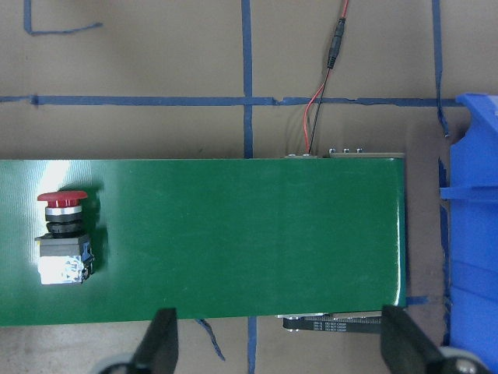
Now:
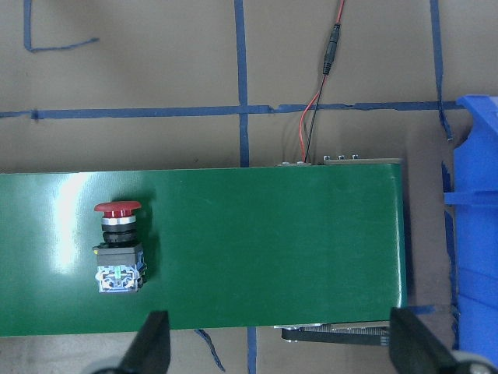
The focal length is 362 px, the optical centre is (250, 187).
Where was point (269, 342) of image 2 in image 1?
[270, 331]
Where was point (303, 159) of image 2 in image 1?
[306, 151]
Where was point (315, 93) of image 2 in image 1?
[319, 86]
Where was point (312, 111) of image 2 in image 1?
[316, 105]
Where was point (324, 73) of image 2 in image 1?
[329, 67]
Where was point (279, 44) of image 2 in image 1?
[285, 36]
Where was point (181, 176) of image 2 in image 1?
[189, 166]
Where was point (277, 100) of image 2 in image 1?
[281, 92]
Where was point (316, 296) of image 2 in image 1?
[319, 286]
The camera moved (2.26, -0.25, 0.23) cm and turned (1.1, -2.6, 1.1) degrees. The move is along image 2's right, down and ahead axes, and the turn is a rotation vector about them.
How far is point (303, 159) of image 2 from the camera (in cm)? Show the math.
Match in image 1: (306, 151)
Lens distortion: small
Corrected for the turn = (306, 151) rotated by (-1.1, 2.6, -1.1) degrees = (322, 157)
Parallax in x = 322 - 303 = 19 px
Pixels from centre = 322 - 250 = 72 px
Depth = (focal length * move right - pixels from centre * move ahead) / parallax = (362 * 2.26 - 72 * 0.23) / 19 = (818.12 - 16.56) / 19 = 801.56 / 19 = 42.2 cm
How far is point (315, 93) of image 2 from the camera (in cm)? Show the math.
Match in image 1: (319, 86)
Lens distortion: small
Corrected for the turn = (319, 86) rotated by (-1.1, 2.6, -1.1) degrees = (334, 91)
Parallax in x = 334 - 315 = 19 px
Pixels from centre = 334 - 250 = 84 px
Depth = (focal length * move right - pixels from centre * move ahead) / parallax = (362 * 2.26 - 84 * 0.23) / 19 = (818.12 - 19.32) / 19 = 798.8 / 19 = 42.0 cm
